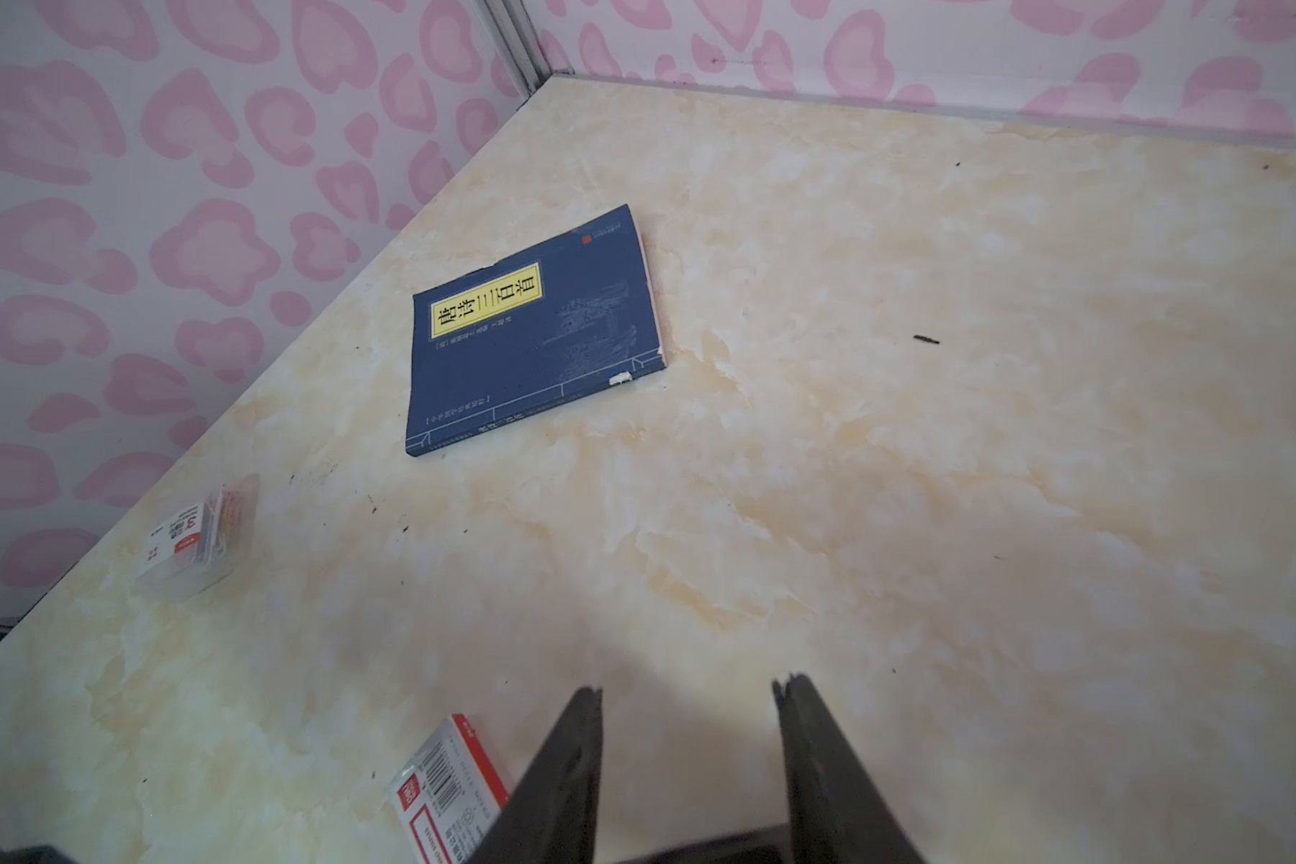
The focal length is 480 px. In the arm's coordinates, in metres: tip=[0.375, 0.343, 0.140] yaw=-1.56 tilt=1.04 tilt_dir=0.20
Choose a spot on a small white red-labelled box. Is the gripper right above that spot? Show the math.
Small white red-labelled box: at (448, 796)
Spot straight below the gripper: (779, 726)
Error right in the picture ≈ -0.147 m
Error up in the picture ≈ -0.022 m
Picture right, in the arm's axes = (cos(yaw), sin(yaw)) = (cos(-1.56), sin(-1.56)) = (0.011, -1.000)
Picture up, in the arm's axes = (-sin(yaw), cos(yaw)) = (1.000, 0.011)
Move = error right × picture right + error up × picture up = -0.147 × (0.011, -1.000) + (-0.022) × (1.000, 0.011) = (-0.024, 0.147) m
Goal = tip + move = (0.375, 0.343) + (-0.024, 0.147) = (0.351, 0.490) m
Distance to move = √((-0.024)² + 0.147²) = 0.149 m
Lined up (within 0.02 m)? 0.149 ≥ 0.02, so no
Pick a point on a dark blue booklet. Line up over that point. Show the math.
Dark blue booklet: at (540, 331)
Spot straight below the gripper: (779, 726)
Error right in the picture ≈ -0.138 m
Error up in the picture ≈ 0.226 m
Picture right, in the arm's axes = (cos(yaw), sin(yaw)) = (cos(-1.56), sin(-1.56)) = (0.011, -1.000)
Picture up, in the arm's axes = (-sin(yaw), cos(yaw)) = (1.000, 0.011)
Move = error right × picture right + error up × picture up = -0.138 × (0.011, -1.000) + 0.226 × (1.000, 0.011) = (0.224, 0.140) m
Goal = tip + move = (0.375, 0.343) + (0.224, 0.140) = (0.599, 0.483) m
Distance to move = √(0.224² + 0.140²) = 0.264 m
Lined up already (within 0.02 m)? 0.264 ≥ 0.02, so no
